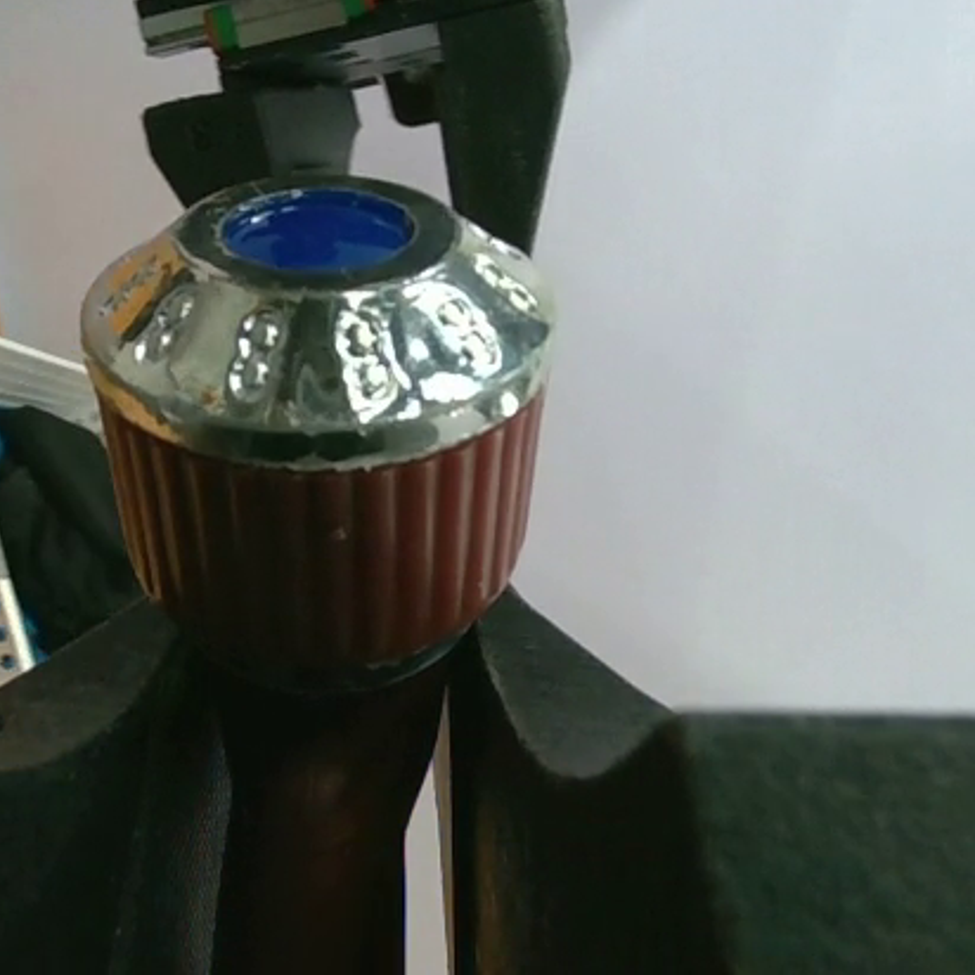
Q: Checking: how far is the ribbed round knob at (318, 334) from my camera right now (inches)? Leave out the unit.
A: 2.9
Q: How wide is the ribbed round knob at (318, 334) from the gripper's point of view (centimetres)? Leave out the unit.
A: 3.4
